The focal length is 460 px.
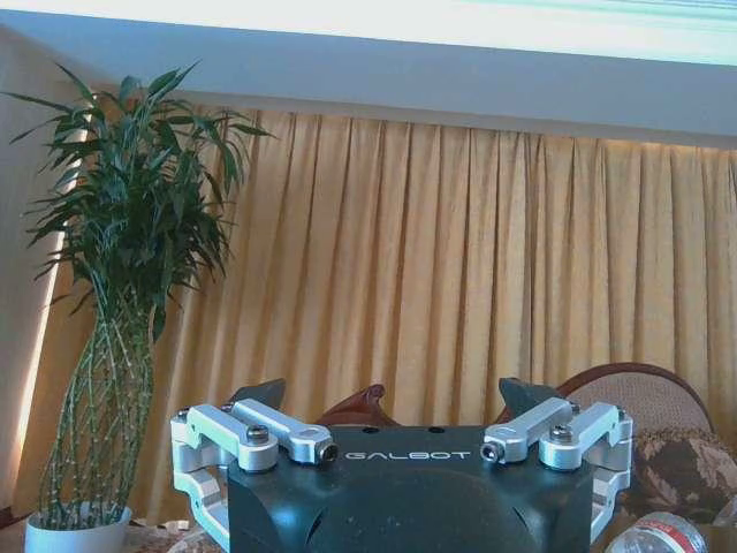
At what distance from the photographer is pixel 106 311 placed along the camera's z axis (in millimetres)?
1695

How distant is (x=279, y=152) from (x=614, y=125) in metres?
1.79

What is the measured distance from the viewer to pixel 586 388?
1834 mm

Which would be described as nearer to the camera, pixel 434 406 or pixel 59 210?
pixel 59 210

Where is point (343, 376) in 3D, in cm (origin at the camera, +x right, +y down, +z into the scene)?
(-13.7, 48.9, 236.3)

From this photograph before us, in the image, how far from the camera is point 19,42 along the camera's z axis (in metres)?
2.04

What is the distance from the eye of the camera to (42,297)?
2.35m

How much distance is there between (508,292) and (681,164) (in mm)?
1291

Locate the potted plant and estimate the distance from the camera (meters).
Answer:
[120,300], 1.720 meters

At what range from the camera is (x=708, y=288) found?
97.00 inches

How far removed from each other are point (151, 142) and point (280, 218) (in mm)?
817

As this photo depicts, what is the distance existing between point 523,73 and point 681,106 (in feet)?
2.61

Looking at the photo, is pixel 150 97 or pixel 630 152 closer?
pixel 150 97

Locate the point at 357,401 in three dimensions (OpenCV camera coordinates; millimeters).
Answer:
(-50, 476, 1810)

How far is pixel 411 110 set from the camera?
2.46m

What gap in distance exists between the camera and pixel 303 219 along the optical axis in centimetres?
250.4

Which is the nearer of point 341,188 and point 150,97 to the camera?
point 150,97

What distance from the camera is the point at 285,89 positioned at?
2.26m
